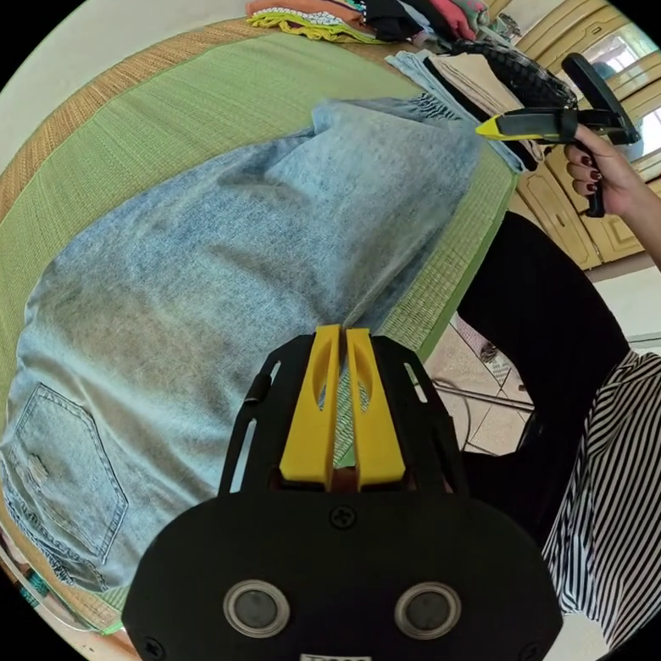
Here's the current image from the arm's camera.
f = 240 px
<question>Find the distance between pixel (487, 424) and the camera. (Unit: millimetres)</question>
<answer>956 mm.</answer>
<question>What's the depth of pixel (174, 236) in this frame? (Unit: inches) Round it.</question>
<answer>8 in.</answer>
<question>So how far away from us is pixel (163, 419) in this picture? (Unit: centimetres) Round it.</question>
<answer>18 cm.</answer>
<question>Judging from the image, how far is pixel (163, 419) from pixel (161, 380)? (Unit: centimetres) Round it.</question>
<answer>4 cm.</answer>
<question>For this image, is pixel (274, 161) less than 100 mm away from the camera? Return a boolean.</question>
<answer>False</answer>
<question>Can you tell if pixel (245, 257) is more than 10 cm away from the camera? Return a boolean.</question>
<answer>True</answer>
